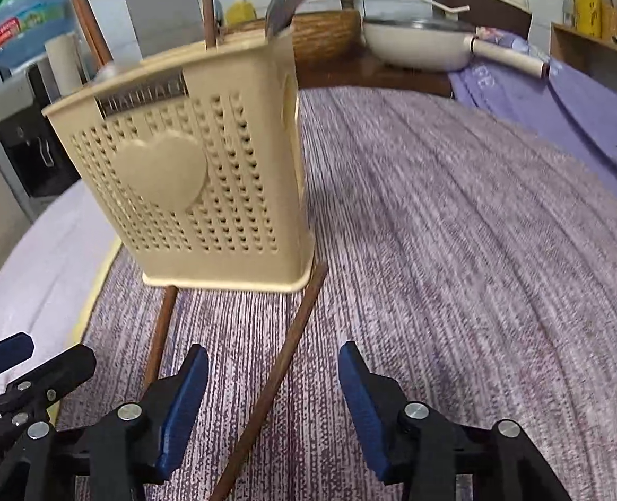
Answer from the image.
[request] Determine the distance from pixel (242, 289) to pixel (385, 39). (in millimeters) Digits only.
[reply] 663
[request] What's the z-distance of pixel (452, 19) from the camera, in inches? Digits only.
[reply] 22.7
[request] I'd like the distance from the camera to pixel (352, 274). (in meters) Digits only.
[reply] 0.221
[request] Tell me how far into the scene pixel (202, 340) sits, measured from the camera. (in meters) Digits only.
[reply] 0.192
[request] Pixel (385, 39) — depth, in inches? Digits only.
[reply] 23.6
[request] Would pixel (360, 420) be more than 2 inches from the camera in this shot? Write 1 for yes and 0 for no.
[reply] 1
